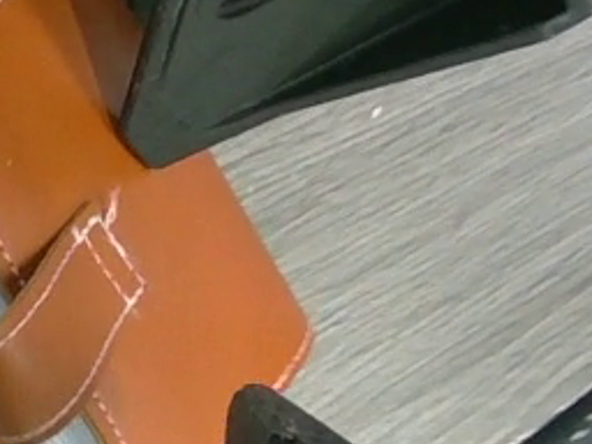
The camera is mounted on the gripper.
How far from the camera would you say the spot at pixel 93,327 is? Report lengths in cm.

Looks like 17.0 centimeters.

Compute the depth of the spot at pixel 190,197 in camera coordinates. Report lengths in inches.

Maybe 7.9 inches.

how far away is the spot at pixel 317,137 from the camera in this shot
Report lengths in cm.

Roughly 26.1 centimeters from the viewpoint.

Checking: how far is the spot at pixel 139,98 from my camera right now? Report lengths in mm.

178 millimeters, roughly.

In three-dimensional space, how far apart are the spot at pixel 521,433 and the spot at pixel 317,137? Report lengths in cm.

It's about 11.4 centimeters.

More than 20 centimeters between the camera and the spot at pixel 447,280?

yes

